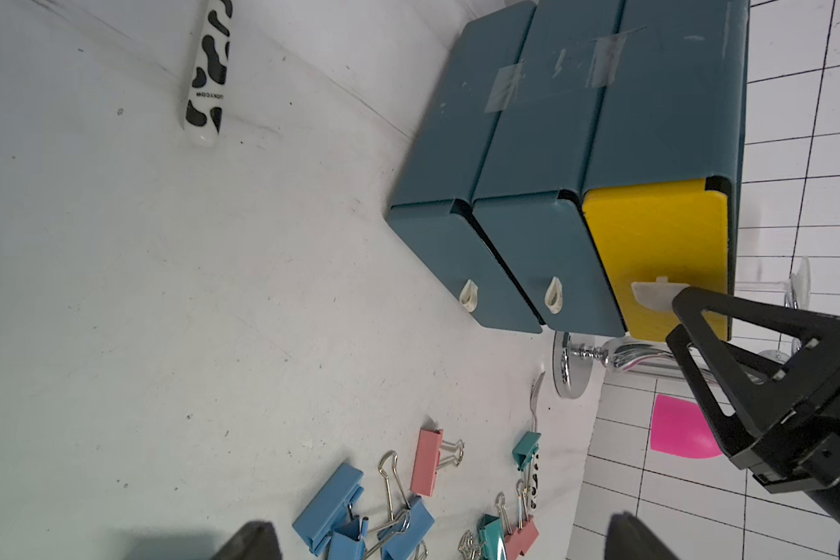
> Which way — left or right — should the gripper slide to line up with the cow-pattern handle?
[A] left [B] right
A
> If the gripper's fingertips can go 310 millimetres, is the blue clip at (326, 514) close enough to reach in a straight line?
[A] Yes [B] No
A
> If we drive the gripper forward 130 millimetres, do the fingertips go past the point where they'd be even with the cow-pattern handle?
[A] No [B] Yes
A
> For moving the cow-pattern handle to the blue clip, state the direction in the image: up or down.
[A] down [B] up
A
